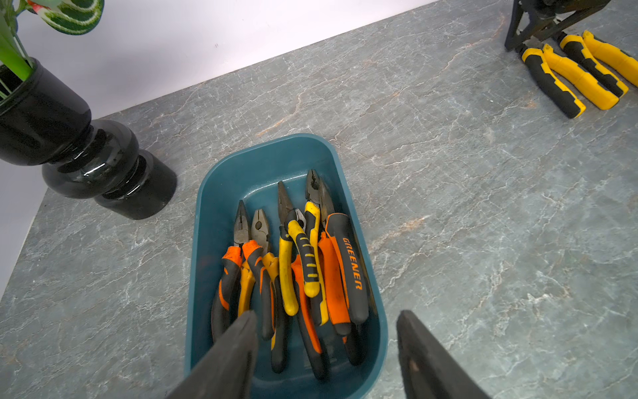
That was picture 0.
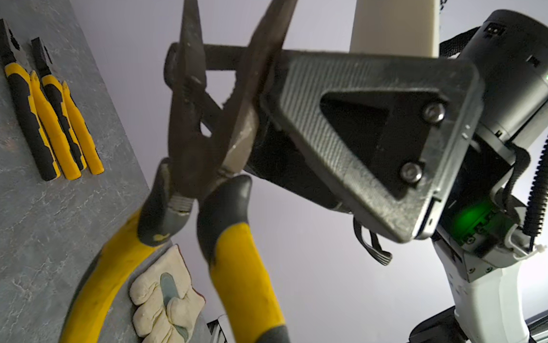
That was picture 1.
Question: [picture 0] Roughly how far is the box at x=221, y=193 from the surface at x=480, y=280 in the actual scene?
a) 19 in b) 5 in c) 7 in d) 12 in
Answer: d

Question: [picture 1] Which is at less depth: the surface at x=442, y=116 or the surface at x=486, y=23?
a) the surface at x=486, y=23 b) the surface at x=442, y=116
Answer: b

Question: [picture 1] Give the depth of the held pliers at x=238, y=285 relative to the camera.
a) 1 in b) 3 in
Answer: b

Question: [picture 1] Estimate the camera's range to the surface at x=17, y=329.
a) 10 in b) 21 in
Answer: a

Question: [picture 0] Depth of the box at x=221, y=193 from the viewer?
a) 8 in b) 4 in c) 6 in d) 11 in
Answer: d

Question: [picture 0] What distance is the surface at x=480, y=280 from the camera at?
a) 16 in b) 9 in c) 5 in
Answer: b

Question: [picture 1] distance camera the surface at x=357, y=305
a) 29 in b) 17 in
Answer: a

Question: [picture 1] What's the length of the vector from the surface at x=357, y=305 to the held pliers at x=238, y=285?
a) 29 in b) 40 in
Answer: a

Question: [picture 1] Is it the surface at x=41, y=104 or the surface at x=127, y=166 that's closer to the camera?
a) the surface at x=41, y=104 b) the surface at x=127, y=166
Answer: a

